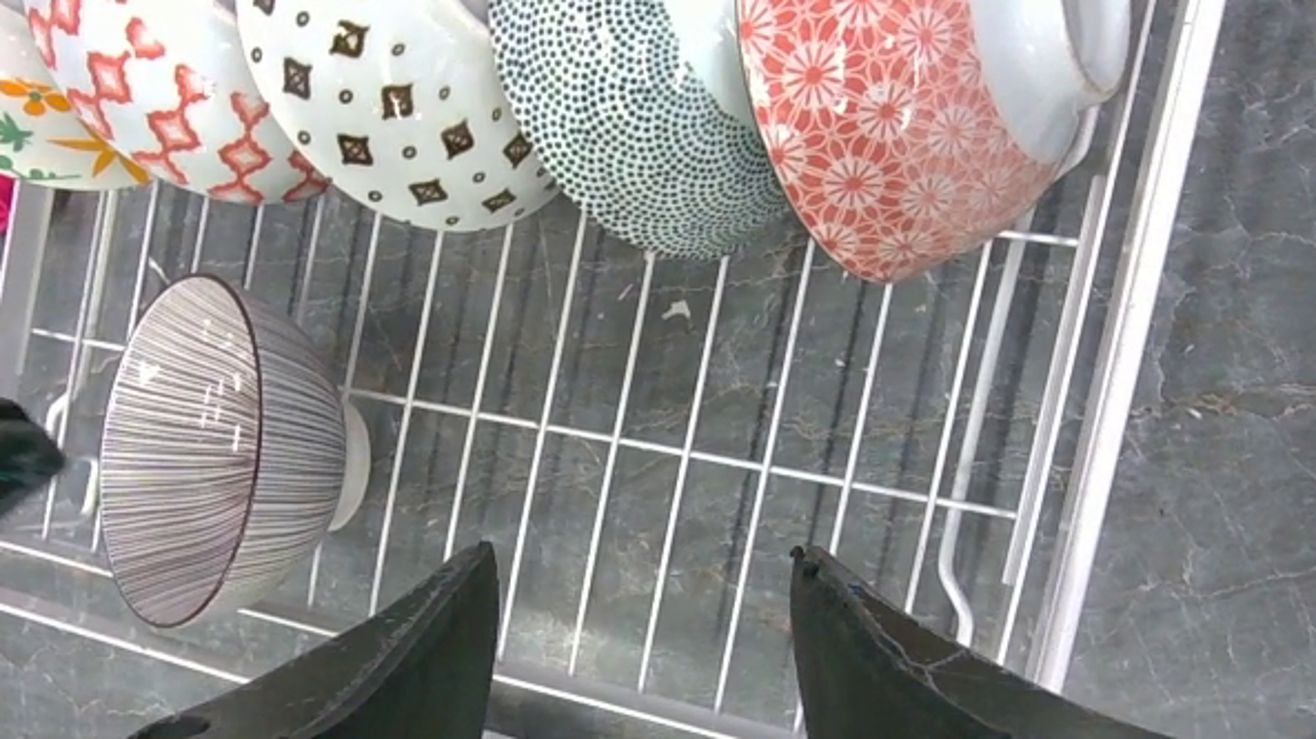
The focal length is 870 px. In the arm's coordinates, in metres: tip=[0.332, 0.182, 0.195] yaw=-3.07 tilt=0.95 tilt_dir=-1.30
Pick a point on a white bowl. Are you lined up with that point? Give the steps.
White bowl: pixel (9, 120)
Spot straight below the gripper: (773, 540)
Error right in the picture ≈ -0.236 m
Error up in the picture ≈ 0.138 m
Picture right, in the arm's axes = (cos(yaw), sin(yaw)) = (cos(-3.07), sin(-3.07)) = (-0.997, -0.072)
Picture up, in the arm's axes = (-sin(yaw), cos(yaw)) = (0.072, -0.997)
Move = error right × picture right + error up × picture up = -0.236 × (-0.997, -0.072) + 0.138 × (0.072, -0.997) = (0.245, -0.121) m
Target = tip + move = (0.332, 0.182) + (0.245, -0.121) = (0.577, 0.061) m
Distance to move = √(0.245² + (-0.121)²) = 0.273 m
Lined up (within 0.02 m)? 0.273 ≥ 0.02, so no
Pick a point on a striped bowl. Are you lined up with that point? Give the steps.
Striped bowl: pixel (236, 453)
Spot straight below the gripper: (773, 540)
Error right in the picture ≈ -0.186 m
Error up in the picture ≈ 0.031 m
Picture right, in the arm's axes = (cos(yaw), sin(yaw)) = (cos(-3.07), sin(-3.07)) = (-0.997, -0.072)
Picture up, in the arm's axes = (-sin(yaw), cos(yaw)) = (0.072, -0.997)
Move = error right × picture right + error up × picture up = -0.186 × (-0.997, -0.072) + 0.031 × (0.072, -0.997) = (0.188, -0.018) m
Target = tip + move = (0.332, 0.182) + (0.188, -0.018) = (0.520, 0.164) m
Distance to move = √(0.188² + (-0.018)²) = 0.189 m
Lined up (within 0.02 m)? 0.189 ≥ 0.02, so no
